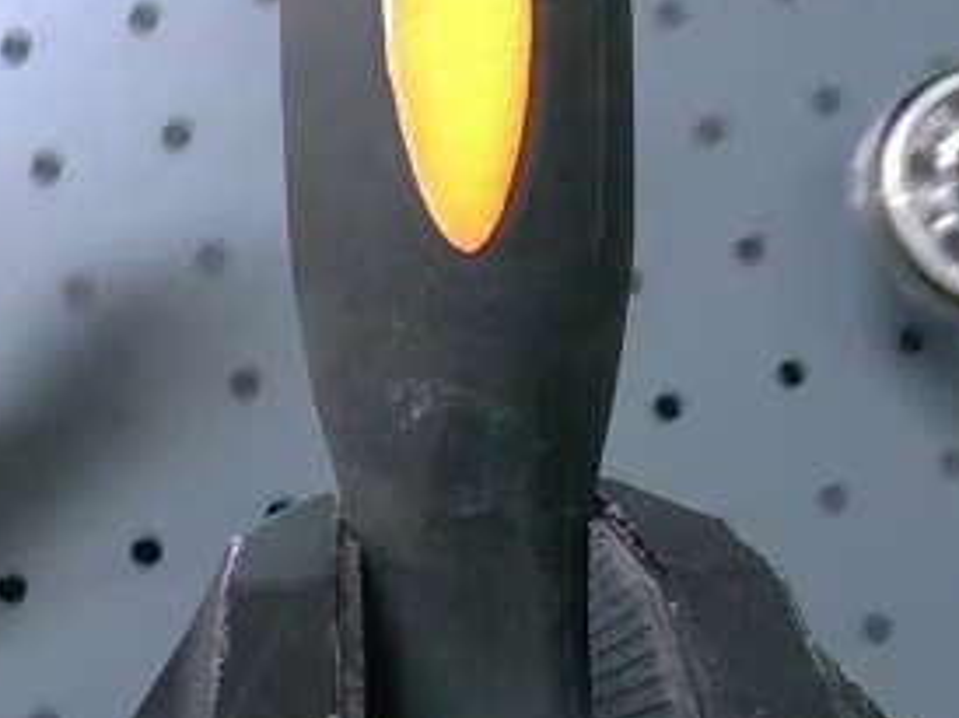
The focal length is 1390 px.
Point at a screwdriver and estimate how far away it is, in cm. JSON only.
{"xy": [446, 197], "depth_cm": 8.7}
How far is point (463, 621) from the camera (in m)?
0.088
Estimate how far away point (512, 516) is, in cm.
8.8
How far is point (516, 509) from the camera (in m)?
0.088
